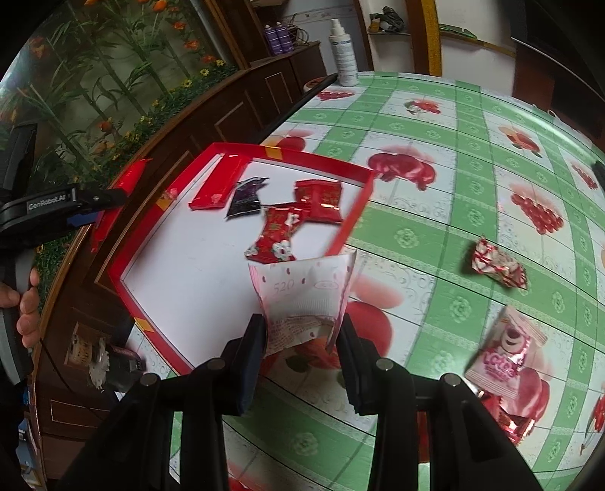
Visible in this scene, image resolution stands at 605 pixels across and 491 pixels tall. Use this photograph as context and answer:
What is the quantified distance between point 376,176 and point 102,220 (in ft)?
0.969

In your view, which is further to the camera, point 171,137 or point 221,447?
point 171,137

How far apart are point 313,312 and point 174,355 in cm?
16.8

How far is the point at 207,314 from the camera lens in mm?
213

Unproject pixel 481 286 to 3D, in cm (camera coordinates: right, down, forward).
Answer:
(16.1, 2.3, 15.8)

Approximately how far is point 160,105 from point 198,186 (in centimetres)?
79.1

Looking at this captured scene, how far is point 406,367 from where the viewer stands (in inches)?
5.95

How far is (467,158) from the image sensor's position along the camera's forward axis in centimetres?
22.7

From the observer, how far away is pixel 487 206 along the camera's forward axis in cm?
18.8

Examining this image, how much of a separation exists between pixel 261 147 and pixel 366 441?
33.8 centimetres

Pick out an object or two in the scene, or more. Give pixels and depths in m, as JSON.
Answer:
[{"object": "bench", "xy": [435, 234], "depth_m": 0.195}, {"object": "white paper-like pouch", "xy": [304, 292], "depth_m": 0.113}]

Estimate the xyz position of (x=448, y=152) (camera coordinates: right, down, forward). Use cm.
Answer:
(20.1, -14.5, 23.9)

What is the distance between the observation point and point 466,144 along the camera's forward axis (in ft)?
0.782

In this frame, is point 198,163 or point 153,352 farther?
point 198,163

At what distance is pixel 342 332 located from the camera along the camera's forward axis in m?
0.095

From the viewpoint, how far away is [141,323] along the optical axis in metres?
0.199

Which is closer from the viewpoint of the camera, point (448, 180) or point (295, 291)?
point (295, 291)

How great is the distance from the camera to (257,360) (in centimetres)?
8.8
